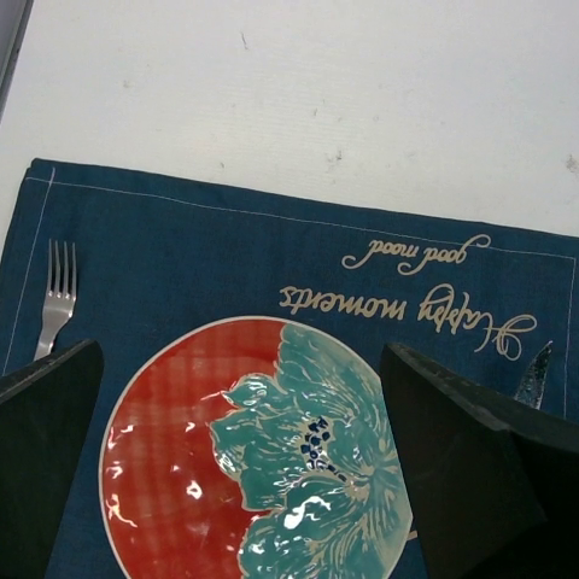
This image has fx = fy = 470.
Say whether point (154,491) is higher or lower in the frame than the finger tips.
lower
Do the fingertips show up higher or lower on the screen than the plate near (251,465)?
higher
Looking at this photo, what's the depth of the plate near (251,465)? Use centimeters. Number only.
33.4
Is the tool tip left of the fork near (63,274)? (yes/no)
no
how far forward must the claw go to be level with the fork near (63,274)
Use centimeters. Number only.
16.5
